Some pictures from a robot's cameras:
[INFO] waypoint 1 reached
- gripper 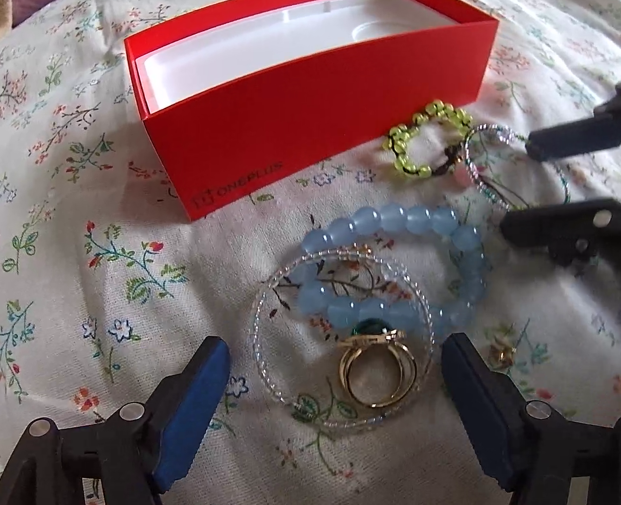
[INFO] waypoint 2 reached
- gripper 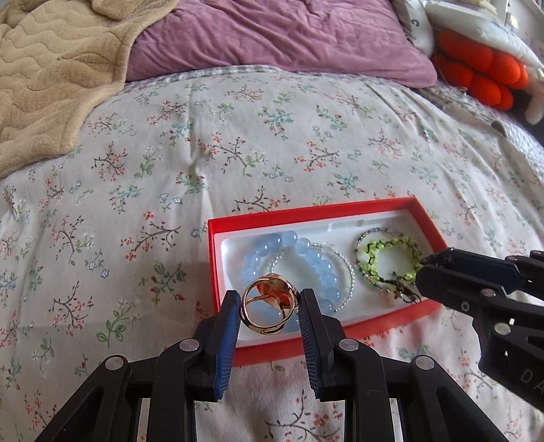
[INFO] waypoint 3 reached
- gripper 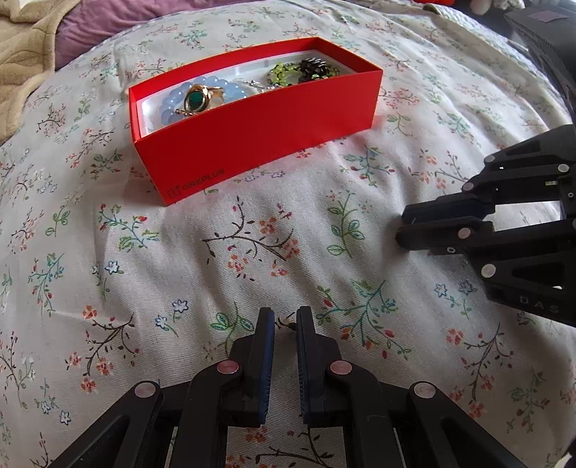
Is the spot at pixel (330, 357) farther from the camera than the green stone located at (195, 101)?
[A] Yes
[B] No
B
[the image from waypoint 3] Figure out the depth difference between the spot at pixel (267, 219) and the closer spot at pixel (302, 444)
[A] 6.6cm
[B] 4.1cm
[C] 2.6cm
A
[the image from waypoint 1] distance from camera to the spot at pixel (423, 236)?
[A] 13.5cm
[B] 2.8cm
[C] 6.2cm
A
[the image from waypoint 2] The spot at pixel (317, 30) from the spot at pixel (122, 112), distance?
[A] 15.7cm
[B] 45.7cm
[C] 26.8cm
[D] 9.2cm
B
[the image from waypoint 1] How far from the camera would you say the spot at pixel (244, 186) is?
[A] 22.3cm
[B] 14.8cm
B
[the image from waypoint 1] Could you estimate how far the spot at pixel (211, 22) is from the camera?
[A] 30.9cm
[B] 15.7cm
B
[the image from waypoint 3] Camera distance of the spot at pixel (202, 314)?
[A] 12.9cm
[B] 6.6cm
A
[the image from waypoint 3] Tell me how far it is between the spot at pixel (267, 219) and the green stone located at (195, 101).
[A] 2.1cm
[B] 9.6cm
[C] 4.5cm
B
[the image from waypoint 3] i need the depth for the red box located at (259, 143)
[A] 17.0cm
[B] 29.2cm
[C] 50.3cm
A
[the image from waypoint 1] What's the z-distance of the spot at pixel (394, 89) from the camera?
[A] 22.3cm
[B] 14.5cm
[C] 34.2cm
B
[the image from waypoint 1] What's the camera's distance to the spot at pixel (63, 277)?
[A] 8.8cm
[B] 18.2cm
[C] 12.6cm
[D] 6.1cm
C
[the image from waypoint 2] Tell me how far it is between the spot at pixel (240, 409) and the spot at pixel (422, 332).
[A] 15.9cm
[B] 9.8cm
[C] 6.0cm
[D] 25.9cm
A
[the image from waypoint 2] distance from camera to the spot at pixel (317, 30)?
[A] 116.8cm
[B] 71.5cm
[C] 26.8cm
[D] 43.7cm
D
